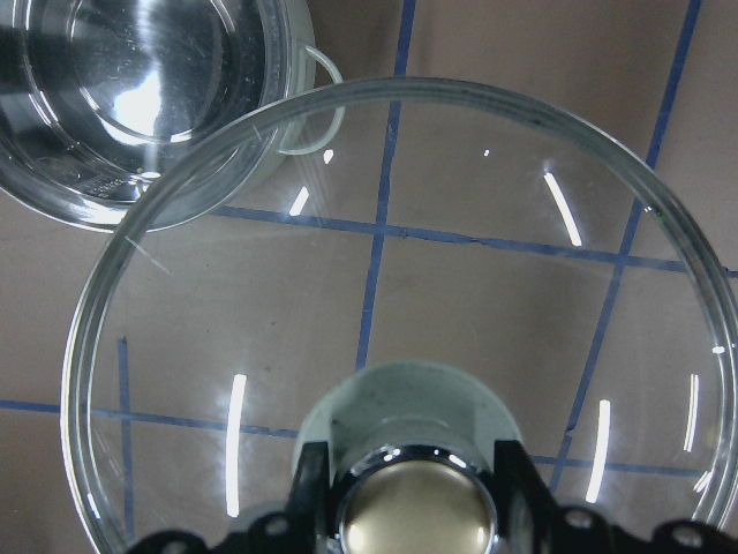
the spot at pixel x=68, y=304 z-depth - 533 mm
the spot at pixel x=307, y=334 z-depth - 540 mm
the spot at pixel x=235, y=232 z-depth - 504 mm
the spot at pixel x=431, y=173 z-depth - 482 mm
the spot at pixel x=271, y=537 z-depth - 106 mm
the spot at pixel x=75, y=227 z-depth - 508 mm
